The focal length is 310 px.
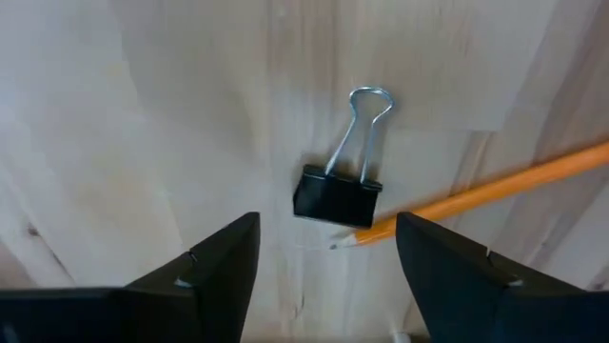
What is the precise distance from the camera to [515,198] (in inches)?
5.47

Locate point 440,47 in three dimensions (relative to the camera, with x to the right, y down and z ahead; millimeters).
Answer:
(44, -42, 101)

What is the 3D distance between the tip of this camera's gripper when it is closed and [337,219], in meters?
0.028

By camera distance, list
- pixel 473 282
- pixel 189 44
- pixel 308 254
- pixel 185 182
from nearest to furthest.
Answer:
pixel 473 282 < pixel 189 44 < pixel 185 182 < pixel 308 254

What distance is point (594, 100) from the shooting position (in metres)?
0.112

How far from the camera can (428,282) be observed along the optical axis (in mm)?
85

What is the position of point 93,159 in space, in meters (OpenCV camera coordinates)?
(-0.087, -0.006, 0.125)

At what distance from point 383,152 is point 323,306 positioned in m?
0.111

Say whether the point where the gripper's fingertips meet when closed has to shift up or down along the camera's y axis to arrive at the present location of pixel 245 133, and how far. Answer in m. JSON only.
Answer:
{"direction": "up", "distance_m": 0.035}

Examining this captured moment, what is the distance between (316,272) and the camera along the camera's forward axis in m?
0.169

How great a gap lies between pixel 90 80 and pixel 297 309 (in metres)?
0.158

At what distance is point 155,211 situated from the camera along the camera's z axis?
14.2 centimetres

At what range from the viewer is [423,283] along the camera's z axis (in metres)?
0.087

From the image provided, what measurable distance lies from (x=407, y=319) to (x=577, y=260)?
0.099 m

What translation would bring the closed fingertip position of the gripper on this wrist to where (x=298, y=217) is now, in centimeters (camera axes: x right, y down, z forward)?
(-1.4, 0.1, 3.5)

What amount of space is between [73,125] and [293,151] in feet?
0.278

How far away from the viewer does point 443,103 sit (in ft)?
0.369

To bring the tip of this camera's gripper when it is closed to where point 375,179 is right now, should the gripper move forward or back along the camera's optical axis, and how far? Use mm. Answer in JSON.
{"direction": "forward", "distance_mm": 23}

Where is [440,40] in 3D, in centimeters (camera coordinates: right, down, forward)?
(4.4, -4.4, 10.0)

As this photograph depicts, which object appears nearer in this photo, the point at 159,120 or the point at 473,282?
the point at 473,282

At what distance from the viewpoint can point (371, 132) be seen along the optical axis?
0.119 metres

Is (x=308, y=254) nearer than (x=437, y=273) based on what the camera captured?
No

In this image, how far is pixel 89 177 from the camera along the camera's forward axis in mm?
131

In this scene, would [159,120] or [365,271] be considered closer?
[159,120]

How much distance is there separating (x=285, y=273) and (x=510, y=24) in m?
0.146

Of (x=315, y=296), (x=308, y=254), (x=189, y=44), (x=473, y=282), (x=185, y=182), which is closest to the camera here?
(x=473, y=282)

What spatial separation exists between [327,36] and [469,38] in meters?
0.046
